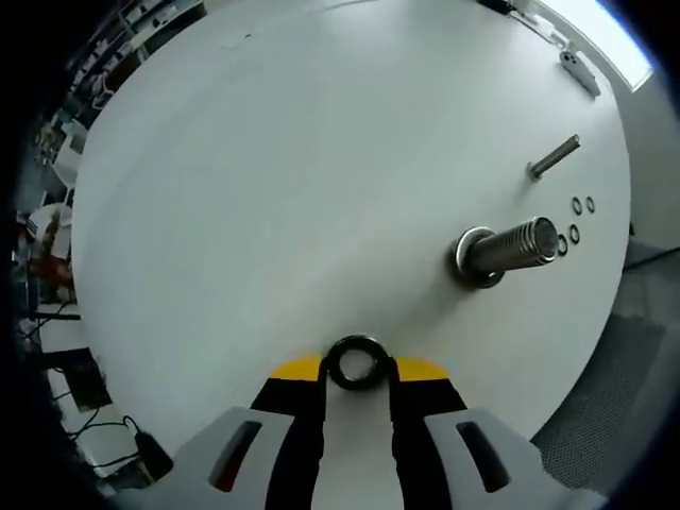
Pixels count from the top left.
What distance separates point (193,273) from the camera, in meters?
~0.134 m
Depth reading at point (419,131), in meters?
~0.144 m
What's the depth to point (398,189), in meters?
~0.138 m
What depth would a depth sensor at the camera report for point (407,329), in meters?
~0.127 m
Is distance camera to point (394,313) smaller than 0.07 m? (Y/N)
N
